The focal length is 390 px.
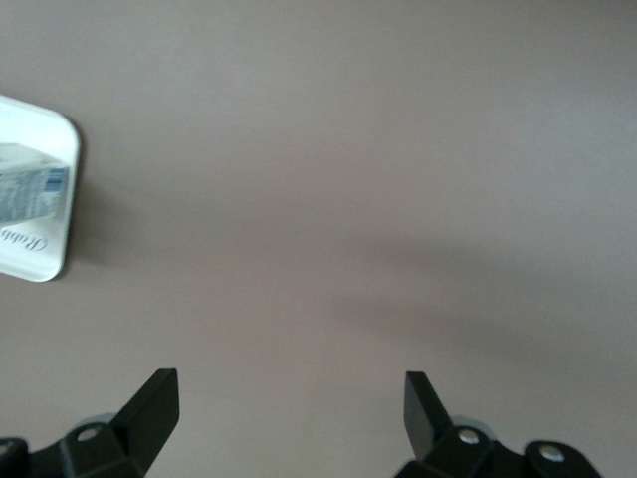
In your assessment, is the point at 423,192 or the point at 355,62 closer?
the point at 355,62

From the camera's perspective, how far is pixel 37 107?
1.480 ft

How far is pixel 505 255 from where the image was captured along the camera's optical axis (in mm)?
471

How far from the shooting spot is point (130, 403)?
12.2 centimetres

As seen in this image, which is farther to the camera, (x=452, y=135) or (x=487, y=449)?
(x=452, y=135)

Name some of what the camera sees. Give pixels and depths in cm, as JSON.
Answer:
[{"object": "tray", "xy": [45, 261], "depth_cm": 49.5}, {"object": "milk", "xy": [30, 190], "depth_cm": 42.8}]

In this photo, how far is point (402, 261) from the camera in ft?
1.57

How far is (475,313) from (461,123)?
0.23m

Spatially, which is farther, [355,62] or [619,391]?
[619,391]

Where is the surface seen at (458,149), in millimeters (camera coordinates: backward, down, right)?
(-444, -105, 159)

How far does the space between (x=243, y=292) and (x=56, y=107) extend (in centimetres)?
31.7

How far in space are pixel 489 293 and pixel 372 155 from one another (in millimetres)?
227

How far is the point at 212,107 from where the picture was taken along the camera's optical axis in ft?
1.47

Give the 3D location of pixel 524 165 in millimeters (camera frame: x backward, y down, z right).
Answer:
(-444, -87, 236)

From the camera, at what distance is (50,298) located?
0.52 meters

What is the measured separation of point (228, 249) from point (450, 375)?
33.8 cm

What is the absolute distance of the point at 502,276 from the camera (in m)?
0.48

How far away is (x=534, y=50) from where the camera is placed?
1.361ft
